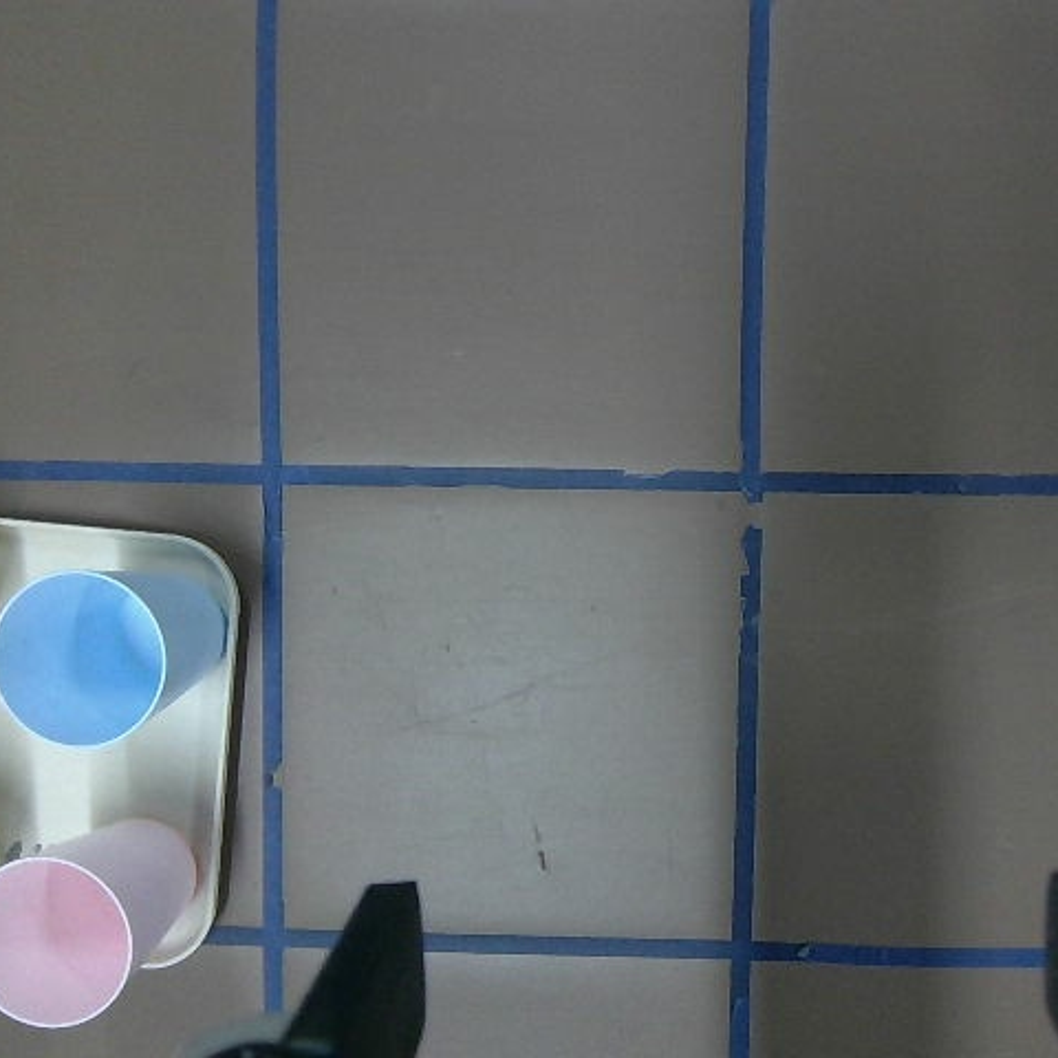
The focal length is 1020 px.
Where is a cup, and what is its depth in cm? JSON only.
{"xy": [62, 920], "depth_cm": 49.0}
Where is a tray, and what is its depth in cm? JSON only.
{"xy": [38, 792], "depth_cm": 52.3}
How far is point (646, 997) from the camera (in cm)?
52.7
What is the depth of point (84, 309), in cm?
51.0
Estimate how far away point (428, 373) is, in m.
0.51
